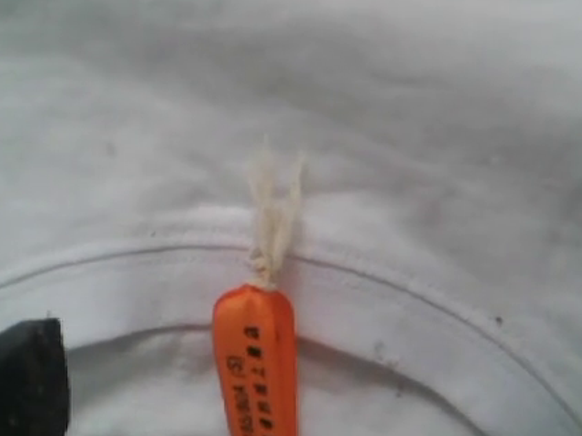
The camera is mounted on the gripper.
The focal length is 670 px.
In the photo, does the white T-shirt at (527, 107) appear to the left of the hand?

nope

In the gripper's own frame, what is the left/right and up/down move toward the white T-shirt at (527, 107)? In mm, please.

38 right, 39 up

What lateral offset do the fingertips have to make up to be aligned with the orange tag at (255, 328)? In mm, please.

16 left

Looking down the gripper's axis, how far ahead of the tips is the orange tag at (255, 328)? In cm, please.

1.2

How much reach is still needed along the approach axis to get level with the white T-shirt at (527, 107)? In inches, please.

1.3

